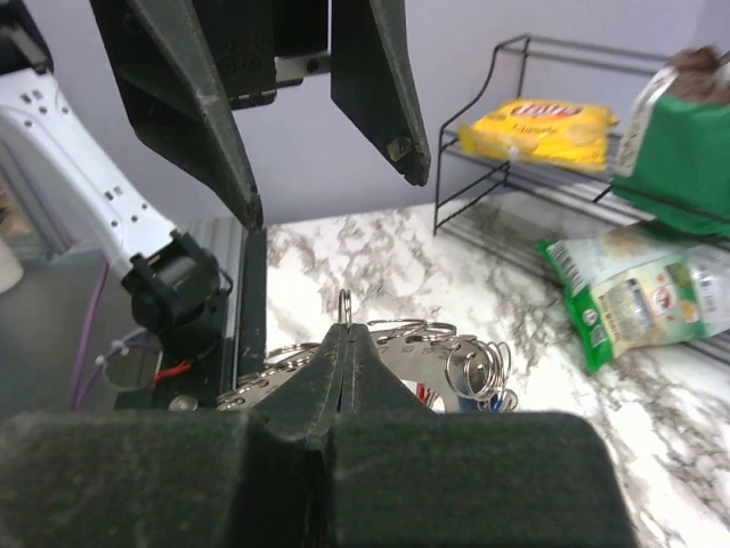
Input: Which is nearest the camera out of the surface at (646,256) and the surface at (526,171)?
Output: Measured from the camera, the closer of the surface at (646,256) and the surface at (526,171) is the surface at (646,256).
Input: Depth to the surface at (711,459), please. A rough figure will do.
Output: The image puts the surface at (711,459) at a depth of 16 inches.
Input: Give me the difference in range between the surface at (533,184) and the surface at (131,262), the first being farther. A rough figure will do.
Output: Behind the surface at (131,262), at a greater camera distance, sits the surface at (533,184), by 14 inches.
Input: distance camera the surface at (288,234)
A rough figure will do.
Output: Seen from the camera, the surface at (288,234) lies at a depth of 28 inches.
Input: Would you say the surface at (98,224) sits under 40 inches away from the camera? (yes/no)
Output: Yes.
